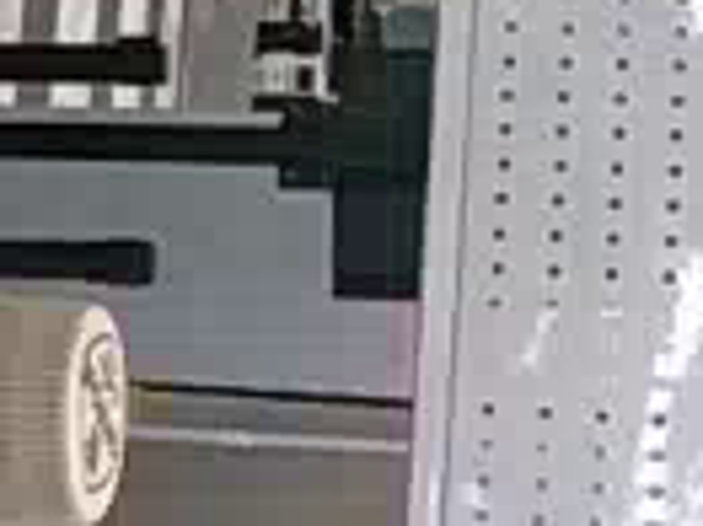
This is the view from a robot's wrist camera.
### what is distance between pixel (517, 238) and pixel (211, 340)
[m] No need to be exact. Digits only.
1.7

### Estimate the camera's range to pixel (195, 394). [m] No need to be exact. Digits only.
2.2

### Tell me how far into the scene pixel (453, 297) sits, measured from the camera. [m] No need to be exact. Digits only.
0.5

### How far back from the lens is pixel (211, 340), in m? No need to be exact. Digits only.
2.2

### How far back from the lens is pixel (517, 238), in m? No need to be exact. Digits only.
0.5

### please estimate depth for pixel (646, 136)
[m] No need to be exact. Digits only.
0.6

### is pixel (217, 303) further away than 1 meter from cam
yes

